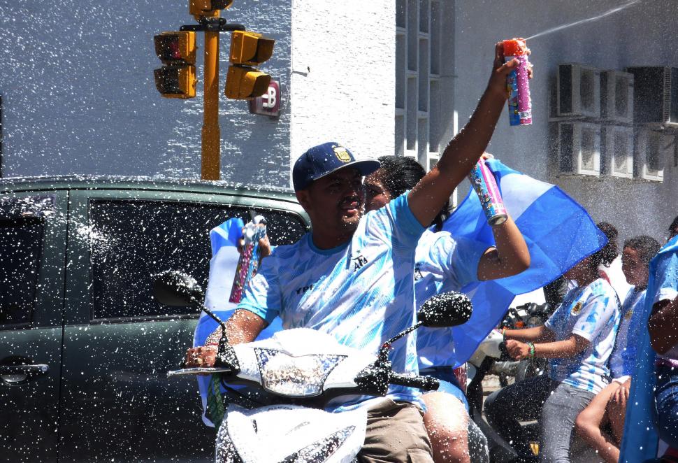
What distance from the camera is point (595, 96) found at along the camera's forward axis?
1277 inches

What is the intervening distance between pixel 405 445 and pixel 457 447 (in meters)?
1.39

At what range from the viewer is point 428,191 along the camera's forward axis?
21.6ft

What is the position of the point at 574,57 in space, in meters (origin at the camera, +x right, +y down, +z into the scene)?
(3.68, -2.73, 32.50)

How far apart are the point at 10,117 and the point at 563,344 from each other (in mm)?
16998

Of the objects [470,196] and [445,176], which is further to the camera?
[470,196]

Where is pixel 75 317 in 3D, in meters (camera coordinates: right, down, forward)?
(-1.13, 0.37, 8.91)

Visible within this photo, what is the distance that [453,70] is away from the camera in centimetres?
2792

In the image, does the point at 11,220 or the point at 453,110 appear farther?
the point at 453,110

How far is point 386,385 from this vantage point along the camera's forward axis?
5652 mm

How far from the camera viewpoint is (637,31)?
116 ft

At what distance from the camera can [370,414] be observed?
618 cm

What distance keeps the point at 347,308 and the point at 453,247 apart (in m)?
1.85

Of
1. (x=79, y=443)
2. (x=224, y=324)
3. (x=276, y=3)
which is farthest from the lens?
(x=276, y=3)

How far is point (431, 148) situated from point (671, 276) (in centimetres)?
2052

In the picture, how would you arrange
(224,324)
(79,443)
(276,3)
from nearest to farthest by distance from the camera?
(224,324) < (79,443) < (276,3)

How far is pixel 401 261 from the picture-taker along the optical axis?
21.9 feet

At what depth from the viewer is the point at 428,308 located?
5961 millimetres

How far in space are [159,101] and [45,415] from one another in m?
18.1

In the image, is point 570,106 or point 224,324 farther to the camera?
point 570,106

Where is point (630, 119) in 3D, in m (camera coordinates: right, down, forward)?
(4.84, -1.85, 34.44)

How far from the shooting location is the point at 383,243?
6684 millimetres

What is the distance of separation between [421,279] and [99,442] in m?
1.55
